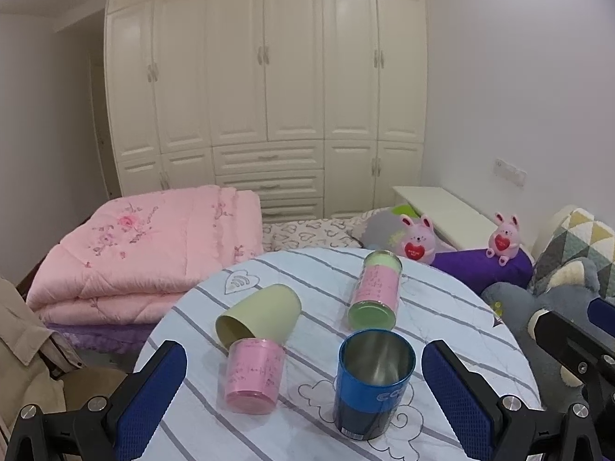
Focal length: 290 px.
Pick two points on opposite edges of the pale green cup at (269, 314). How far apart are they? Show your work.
Actual size ≈ 11.1 cm
Edge pixels: (217, 319), (300, 312)
Size in pixels = √((300 - 217)² + (319 - 312)²) = 83 px
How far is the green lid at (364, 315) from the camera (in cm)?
38.9
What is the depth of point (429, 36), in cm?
145.2
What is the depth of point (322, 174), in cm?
202.2
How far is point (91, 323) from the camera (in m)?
0.824
